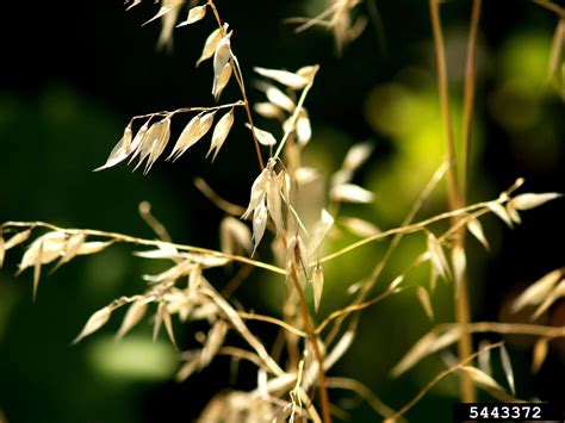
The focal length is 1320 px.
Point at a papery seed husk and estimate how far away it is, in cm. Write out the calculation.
Pixel: (274, 201)
Edge pixels: (271, 172), (279, 232)
Apparent size = √((279 - 271)² + (232 - 172)²) = 61 px
Physical size ≈ 1.9 cm
Distance = focal length · physical size / apparent size = 1320 · 1.9 / 61 = 41.1 cm
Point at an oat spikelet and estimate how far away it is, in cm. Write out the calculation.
Pixel: (284, 78)
Edge pixels: (253, 68), (306, 84)
Apparent size = √((306 - 253)² + (84 - 68)²) = 55 px
Physical size ≈ 1.9 cm
Distance = focal length · physical size / apparent size = 1320 · 1.9 / 55 = 45.6 cm
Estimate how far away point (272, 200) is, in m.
0.399
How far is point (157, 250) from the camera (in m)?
0.457
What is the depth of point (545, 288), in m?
0.491
